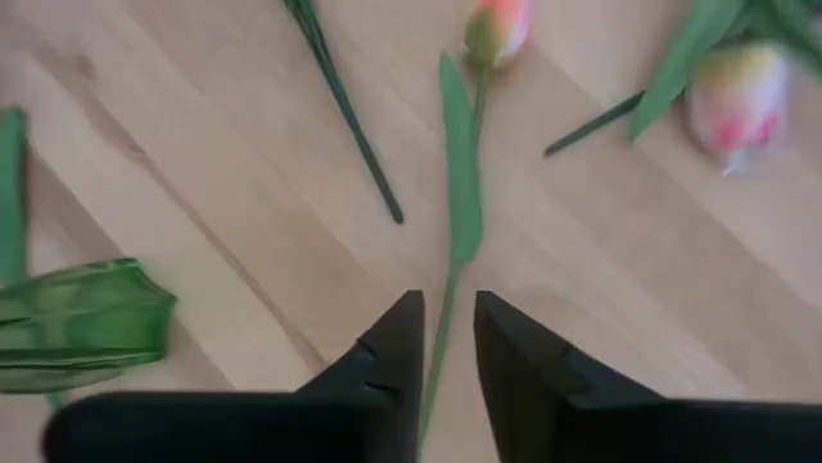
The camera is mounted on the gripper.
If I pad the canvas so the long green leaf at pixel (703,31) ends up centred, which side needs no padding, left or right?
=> left
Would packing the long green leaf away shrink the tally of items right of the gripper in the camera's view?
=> yes
